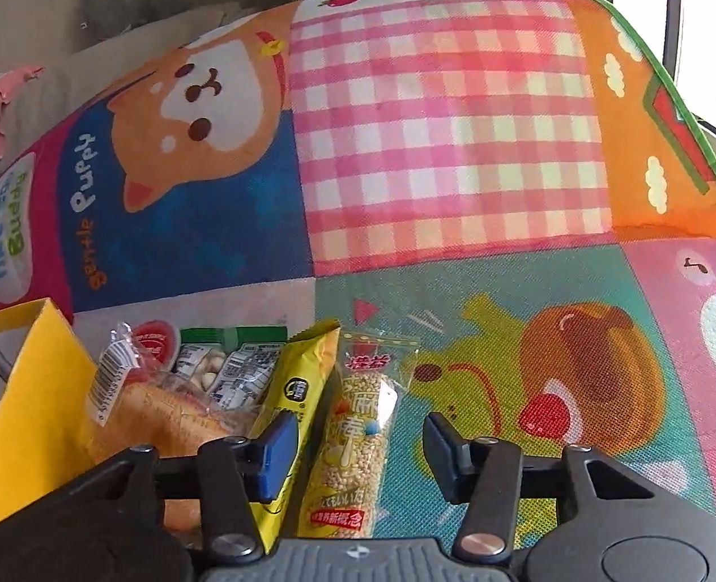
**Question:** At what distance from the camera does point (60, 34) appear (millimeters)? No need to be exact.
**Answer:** 769

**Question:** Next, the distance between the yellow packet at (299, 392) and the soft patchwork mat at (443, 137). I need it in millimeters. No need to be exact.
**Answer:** 170

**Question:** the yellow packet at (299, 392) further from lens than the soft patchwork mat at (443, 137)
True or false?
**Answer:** False.

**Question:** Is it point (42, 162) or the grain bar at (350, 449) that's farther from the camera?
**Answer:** point (42, 162)

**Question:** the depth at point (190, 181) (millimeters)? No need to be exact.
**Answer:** 257

